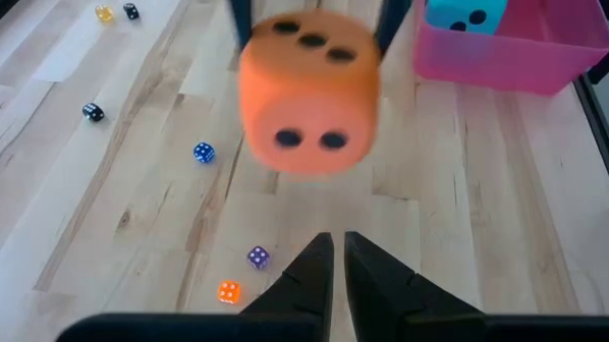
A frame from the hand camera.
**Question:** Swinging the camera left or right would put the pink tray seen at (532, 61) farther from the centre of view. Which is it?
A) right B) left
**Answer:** B

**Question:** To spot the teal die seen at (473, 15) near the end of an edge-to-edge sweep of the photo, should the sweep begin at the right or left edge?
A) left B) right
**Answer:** A

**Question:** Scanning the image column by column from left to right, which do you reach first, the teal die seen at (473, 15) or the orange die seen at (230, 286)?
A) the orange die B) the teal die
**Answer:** A

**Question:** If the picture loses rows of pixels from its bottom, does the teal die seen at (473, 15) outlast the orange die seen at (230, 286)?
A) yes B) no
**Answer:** A

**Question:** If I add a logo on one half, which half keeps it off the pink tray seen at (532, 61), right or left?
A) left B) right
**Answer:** A

